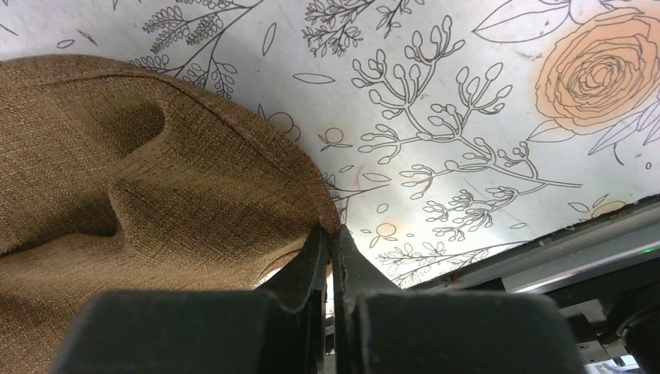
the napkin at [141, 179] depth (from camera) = 0.131 m.
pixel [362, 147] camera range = 0.130 m.
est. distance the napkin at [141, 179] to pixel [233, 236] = 0.042 m.
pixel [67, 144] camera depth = 0.135 m.
